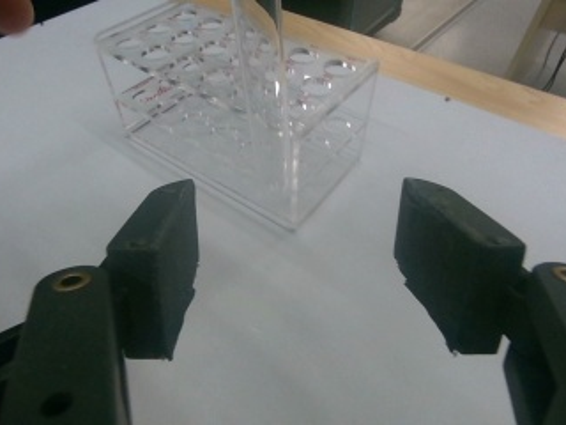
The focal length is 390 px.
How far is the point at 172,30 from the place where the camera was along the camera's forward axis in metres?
0.243

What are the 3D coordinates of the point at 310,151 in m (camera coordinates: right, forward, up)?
(0.016, 0.227, 0.036)

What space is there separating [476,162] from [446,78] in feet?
0.485

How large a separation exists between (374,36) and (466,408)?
1.991 m

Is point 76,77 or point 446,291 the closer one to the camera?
point 446,291

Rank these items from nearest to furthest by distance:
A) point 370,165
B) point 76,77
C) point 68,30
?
point 370,165 → point 76,77 → point 68,30

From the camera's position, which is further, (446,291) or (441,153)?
(441,153)

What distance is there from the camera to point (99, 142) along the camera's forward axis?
279 mm

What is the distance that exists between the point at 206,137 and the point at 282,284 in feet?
0.322

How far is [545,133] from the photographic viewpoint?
0.292m

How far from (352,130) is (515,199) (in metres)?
0.114

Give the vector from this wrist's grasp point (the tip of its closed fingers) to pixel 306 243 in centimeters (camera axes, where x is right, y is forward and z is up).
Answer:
(0.9, 11.0, -1.1)

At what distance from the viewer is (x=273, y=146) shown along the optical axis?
193 mm

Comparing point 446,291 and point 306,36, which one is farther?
point 306,36

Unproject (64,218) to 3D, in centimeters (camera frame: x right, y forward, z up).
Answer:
(-13.4, 23.0, -0.4)

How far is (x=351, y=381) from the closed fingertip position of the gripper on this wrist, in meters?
0.096

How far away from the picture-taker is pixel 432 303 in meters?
0.089

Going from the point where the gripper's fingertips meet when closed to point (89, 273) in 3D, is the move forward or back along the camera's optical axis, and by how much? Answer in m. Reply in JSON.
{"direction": "back", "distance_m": 0.042}

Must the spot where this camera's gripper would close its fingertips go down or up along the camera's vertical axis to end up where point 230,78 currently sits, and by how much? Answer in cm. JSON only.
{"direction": "up", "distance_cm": 7.8}

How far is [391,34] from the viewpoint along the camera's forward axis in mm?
1887

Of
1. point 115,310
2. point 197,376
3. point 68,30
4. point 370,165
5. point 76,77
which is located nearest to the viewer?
point 115,310

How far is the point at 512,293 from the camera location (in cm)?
7.5

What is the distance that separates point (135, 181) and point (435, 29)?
2.096 m

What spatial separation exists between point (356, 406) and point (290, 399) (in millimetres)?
28

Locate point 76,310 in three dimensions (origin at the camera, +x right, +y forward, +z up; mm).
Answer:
(-34, 62, -16)

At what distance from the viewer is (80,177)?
25.4 centimetres

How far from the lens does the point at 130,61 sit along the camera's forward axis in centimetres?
22.1
